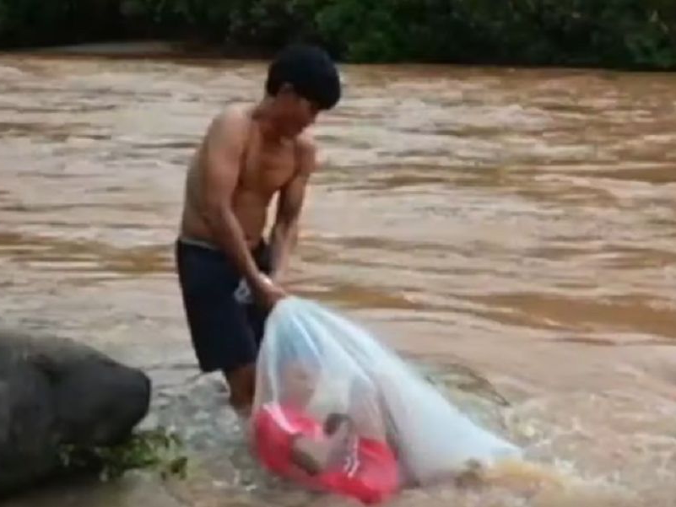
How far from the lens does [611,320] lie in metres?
8.65

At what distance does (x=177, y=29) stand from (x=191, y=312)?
106 feet

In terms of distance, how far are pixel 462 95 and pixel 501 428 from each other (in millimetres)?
17266

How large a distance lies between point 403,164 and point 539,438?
30.3 ft

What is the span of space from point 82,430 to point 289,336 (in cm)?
66

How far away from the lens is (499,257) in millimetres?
10553

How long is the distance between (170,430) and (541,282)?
380 centimetres

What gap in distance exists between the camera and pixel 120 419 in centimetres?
558

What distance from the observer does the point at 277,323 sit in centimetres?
561

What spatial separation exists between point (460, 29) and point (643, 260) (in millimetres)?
21580

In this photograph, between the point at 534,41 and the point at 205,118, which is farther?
the point at 534,41

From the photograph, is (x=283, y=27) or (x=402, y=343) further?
(x=283, y=27)

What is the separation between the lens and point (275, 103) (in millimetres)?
5776

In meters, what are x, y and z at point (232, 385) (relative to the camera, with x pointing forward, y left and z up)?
(6.29, 0.35, -0.44)

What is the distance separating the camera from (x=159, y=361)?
7.49m

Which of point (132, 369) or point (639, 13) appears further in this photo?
point (639, 13)

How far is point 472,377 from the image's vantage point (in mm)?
7319

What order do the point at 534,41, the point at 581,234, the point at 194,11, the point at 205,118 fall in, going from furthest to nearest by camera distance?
the point at 194,11 > the point at 534,41 > the point at 205,118 > the point at 581,234

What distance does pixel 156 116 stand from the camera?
65.0 feet

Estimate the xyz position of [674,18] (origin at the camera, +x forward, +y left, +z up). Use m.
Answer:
(31.24, -5.56, 3.89)

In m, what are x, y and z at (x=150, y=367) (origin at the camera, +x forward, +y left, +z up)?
(7.36, 0.73, -0.44)

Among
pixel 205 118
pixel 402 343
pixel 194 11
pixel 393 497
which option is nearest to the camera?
pixel 393 497

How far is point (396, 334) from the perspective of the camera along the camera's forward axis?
8216 mm
